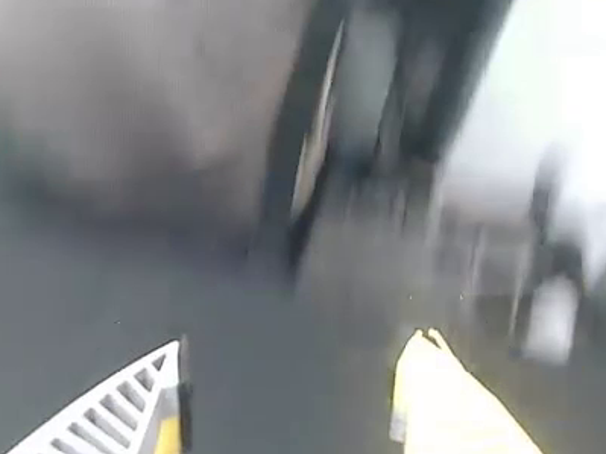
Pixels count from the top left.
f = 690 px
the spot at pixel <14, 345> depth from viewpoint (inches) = 14
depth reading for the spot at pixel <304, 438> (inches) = 14
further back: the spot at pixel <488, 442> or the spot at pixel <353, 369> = spot at pixel <353, 369>
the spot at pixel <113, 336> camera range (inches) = 15
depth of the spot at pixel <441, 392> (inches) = 4
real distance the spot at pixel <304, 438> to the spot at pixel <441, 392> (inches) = 10
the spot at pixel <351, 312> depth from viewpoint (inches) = 17
